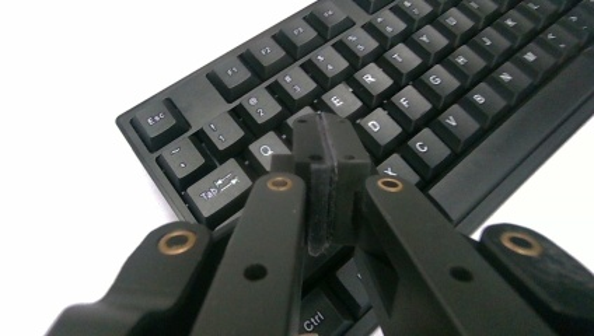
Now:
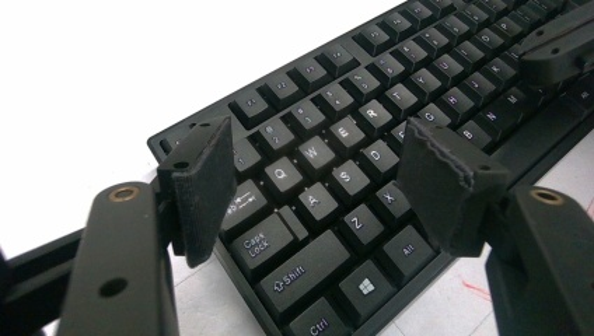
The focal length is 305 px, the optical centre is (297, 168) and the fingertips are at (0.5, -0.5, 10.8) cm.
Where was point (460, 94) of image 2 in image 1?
[470, 53]
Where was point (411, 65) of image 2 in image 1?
[413, 21]
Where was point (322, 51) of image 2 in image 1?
[312, 10]
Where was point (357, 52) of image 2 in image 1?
[352, 9]
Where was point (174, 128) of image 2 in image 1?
[145, 103]
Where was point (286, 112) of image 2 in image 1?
[272, 81]
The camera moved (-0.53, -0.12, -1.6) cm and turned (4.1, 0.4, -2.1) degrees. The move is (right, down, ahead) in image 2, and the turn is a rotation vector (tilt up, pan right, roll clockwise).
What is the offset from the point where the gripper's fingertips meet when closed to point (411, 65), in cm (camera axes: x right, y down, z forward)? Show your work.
Same point in image 1: (413, 21)
Lens distortion: small
Corrected for the turn = (413, 21) rotated by (-4.1, -0.4, 2.1) degrees = (412, 51)
Disparity in y = 51 - 65 = -14 px
Pixels from centre = 51 - 168 = -117 px
Depth = (focal length * move down - pixels from centre * move ahead) / disparity = (305 * (-0.12) - (-117) * (-1.6)) / (-14) = (-36.6 - 187.2) / (-14) = -223.8 / (-14) = 16.0 cm
Right of the camera = (x - centre x) * depth / focal length = (411 - 297) * 16.0 / 305 = 6.0 cm
Down from the camera = (y - centre y) * depth / focal length = (65 - 168) * 16.0 / 305 = -5.4 cm
From the fingertips = (right, down, depth) - fingertips = (6.0, -5.4, 16.0) - (0.5, -0.5, 10.8) = (5.5, -4.9, 5.2) cm
Between the fingers? no
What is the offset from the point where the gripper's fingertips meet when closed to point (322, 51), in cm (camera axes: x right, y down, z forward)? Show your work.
Same point in image 1: (312, 10)
Lens distortion: small
Corrected for the turn = (312, 10) rotated by (-4.1, -0.4, 2.1) degrees = (315, 37)
Disparity in y = 37 - 51 = -14 px
Pixels from centre = 37 - 168 = -131 px
Depth = (focal length * move down - pixels from centre * move ahead) / disparity = (305 * (-0.12) - (-131) * (-1.6)) / (-14) = (-36.6 - 209.6) / (-14) = -246.2 / (-14) = 17.6 cm
Right of the camera = (x - centre x) * depth / focal length = (322 - 297) * 17.6 / 305 = 1.4 cm
Down from the camera = (y - centre y) * depth / focal length = (51 - 168) * 17.6 / 305 = -6.8 cm
From the fingertips = (right, down, depth) - fingertips = (1.4, -6.8, 17.6) - (0.5, -0.5, 10.8) = (0.9, -6.3, 6.8) cm
Between the fingers? no
